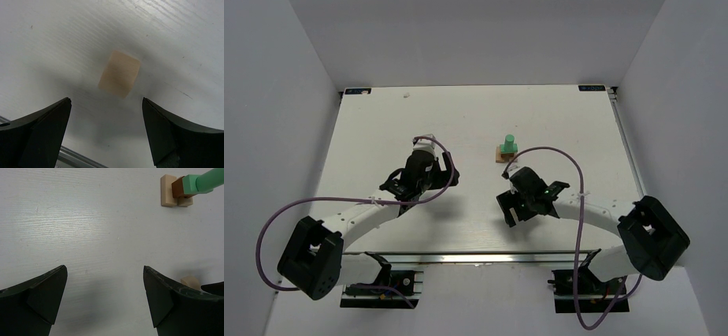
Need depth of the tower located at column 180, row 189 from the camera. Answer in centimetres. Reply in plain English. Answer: That's 25.9 cm.
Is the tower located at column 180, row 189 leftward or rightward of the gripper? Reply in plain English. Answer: Right, I think.
